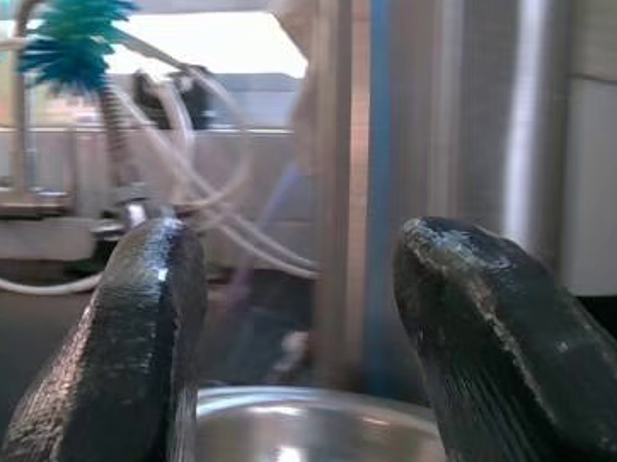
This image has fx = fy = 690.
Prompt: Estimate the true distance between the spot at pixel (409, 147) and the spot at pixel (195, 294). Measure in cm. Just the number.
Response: 23.1

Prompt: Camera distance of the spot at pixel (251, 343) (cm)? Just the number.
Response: 43.3

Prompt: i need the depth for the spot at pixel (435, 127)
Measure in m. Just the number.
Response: 0.300

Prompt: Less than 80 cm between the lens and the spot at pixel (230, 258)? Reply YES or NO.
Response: YES

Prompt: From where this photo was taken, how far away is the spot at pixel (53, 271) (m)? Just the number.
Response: 0.596

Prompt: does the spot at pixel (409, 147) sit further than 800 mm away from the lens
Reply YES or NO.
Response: NO

